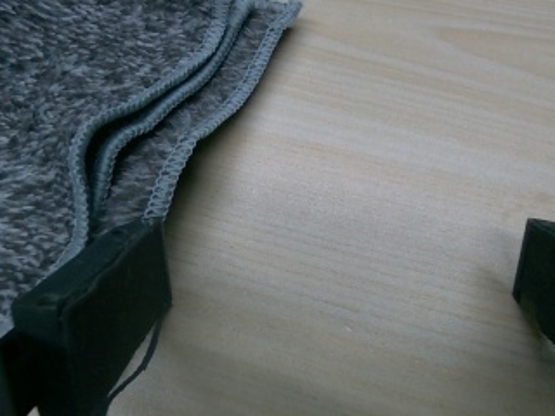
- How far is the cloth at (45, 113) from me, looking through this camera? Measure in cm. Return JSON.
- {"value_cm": 11.3}
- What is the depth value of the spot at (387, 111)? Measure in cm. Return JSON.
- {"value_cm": 12.4}
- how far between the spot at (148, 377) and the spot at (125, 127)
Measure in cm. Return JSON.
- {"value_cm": 6.5}
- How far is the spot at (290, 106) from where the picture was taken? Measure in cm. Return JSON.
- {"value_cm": 12.8}
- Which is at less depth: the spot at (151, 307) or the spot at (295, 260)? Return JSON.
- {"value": "spot at (151, 307)"}
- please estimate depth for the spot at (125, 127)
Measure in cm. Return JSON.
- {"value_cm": 10.7}
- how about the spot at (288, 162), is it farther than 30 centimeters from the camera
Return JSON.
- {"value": false}
